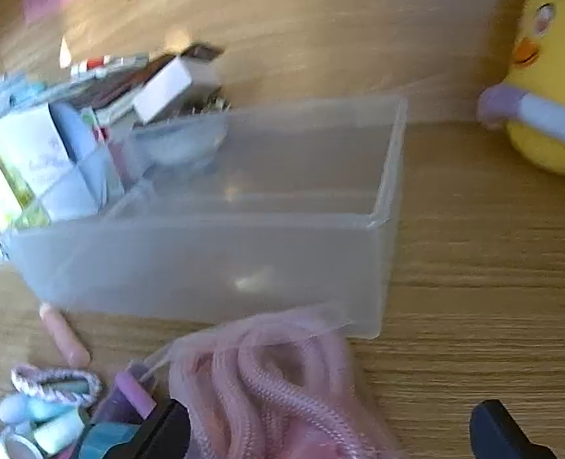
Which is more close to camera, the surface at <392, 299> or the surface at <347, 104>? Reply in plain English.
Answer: From the camera's viewpoint, the closer of the surface at <392, 299> and the surface at <347, 104> is the surface at <392, 299>.
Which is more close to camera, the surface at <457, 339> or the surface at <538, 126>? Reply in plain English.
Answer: From the camera's viewpoint, the closer of the surface at <457, 339> and the surface at <538, 126> is the surface at <457, 339>.
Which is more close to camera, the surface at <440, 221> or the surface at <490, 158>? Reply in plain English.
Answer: From the camera's viewpoint, the closer of the surface at <440, 221> and the surface at <490, 158> is the surface at <440, 221>.
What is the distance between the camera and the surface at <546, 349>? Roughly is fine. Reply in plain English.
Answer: Along the camera's viewing axis, the surface at <546, 349> is 15 centimetres out.
